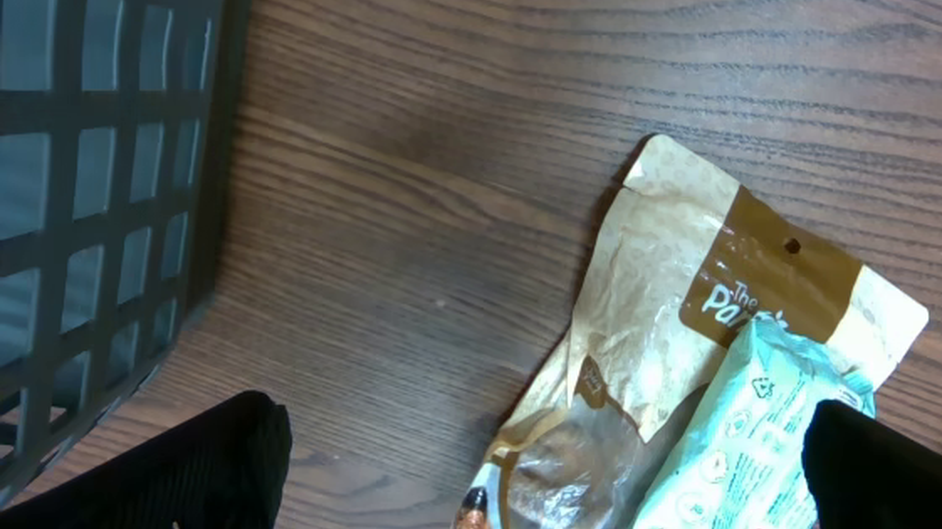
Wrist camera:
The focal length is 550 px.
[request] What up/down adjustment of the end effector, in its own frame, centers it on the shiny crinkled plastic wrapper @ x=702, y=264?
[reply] down 36 millimetres
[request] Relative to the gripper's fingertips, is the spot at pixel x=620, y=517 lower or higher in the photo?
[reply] lower
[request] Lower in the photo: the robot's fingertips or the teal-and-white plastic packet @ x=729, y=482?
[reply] the teal-and-white plastic packet @ x=729, y=482
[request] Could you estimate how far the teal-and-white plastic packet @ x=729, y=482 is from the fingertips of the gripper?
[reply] 156 millimetres
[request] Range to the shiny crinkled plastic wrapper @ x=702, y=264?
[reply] 220 millimetres
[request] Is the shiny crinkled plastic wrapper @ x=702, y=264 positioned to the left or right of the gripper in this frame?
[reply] right
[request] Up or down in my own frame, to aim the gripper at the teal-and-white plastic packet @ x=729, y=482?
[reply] down
